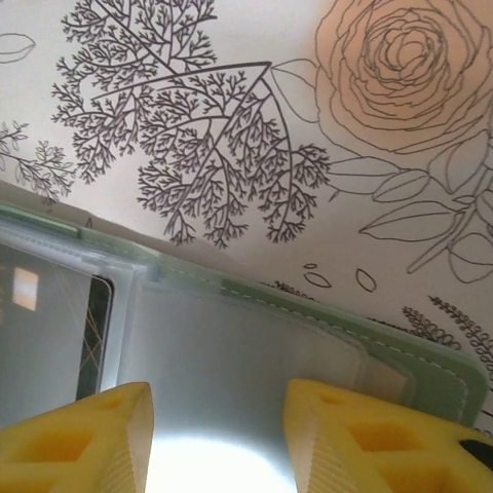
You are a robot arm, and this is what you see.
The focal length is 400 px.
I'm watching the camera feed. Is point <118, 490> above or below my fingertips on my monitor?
below
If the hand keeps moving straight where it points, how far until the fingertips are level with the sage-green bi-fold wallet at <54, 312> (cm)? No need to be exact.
2cm
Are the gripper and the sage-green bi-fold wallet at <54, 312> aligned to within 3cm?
no
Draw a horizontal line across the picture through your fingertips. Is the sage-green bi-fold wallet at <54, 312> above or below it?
above
